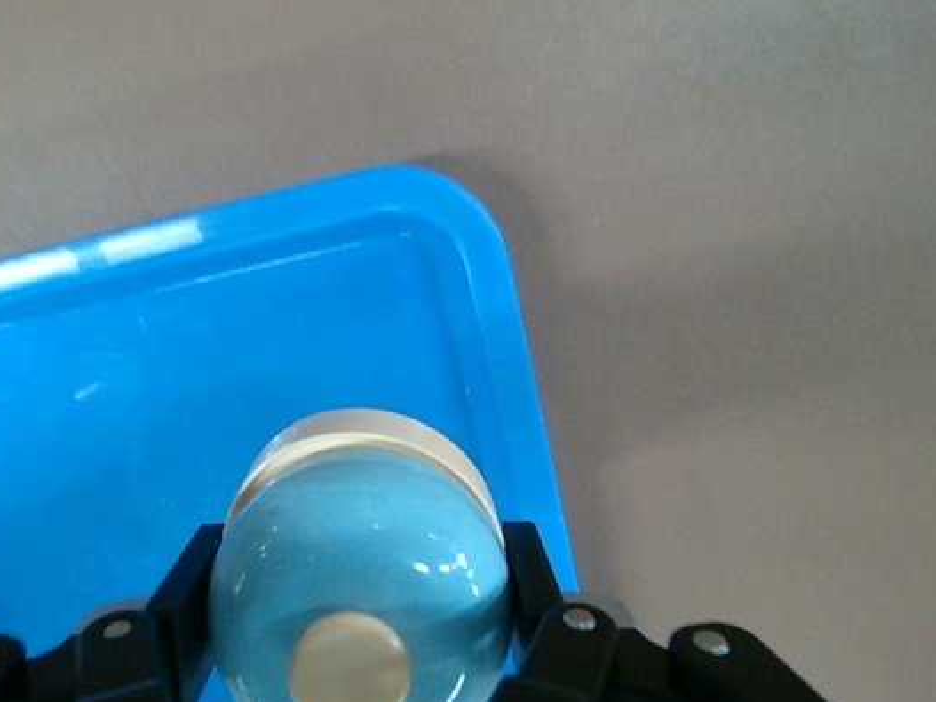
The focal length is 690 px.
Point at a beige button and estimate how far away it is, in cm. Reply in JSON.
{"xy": [349, 667], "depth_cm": 11.1}
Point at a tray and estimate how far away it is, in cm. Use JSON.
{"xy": [54, 409], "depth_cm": 27.0}
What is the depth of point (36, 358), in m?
0.27
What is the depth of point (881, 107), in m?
0.23
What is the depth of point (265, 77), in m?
0.24
